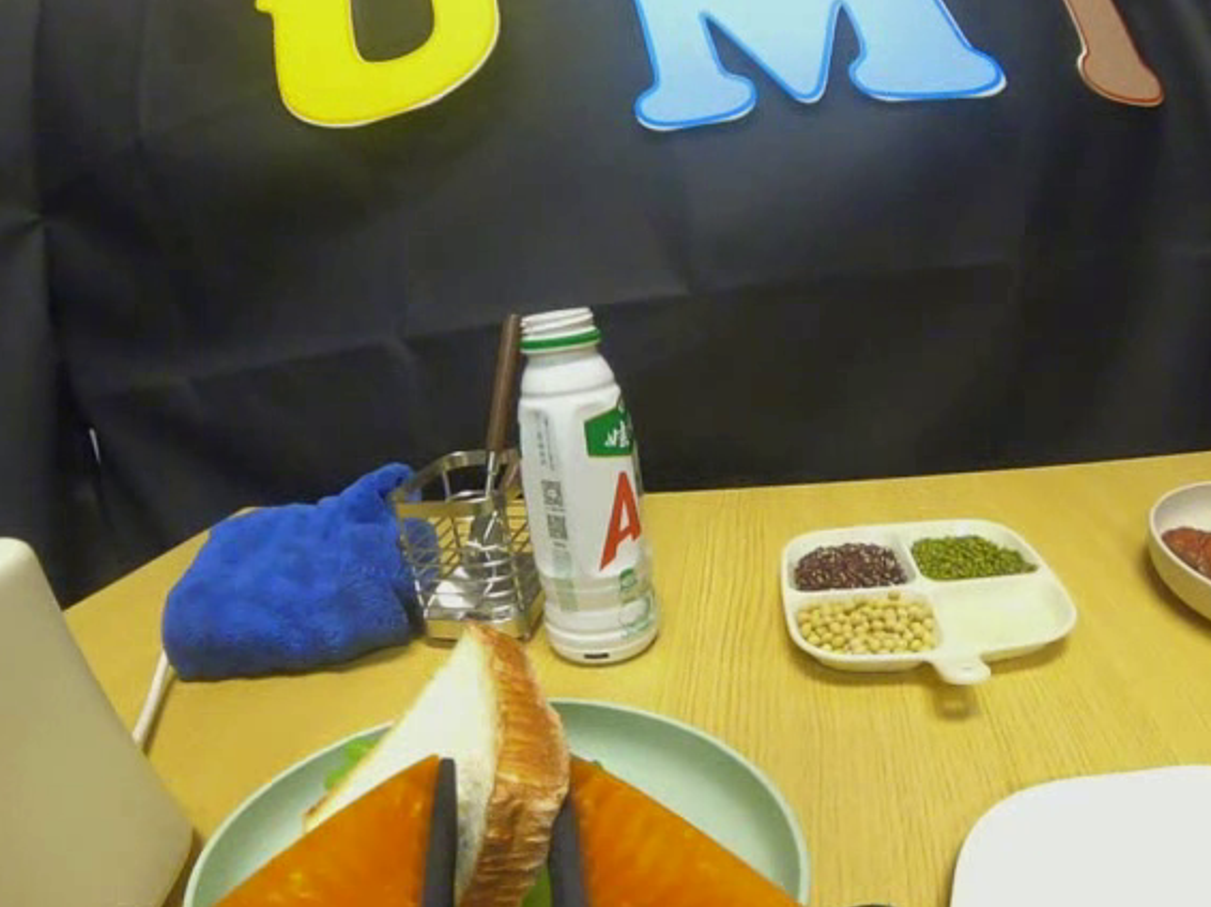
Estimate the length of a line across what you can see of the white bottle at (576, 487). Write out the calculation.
Physical span ≈ 5.9 cm
Endpoints: (522, 495), (639, 479)
Span in pixels = √((639 - 522)² + (495 - 479)²) = 118 px
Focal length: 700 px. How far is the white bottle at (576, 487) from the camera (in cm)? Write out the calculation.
Depth = focal length × physical span / span in pixels = 700 × 5.9 / 118 = 35.0 cm
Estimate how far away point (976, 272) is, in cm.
48.4
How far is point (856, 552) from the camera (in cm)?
39.1
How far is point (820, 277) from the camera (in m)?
0.540
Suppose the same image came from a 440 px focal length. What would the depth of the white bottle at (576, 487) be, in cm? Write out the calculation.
Depth = focal length × physical span / span in pixels = 440 × 5.9 / 118 = 22.0 cm
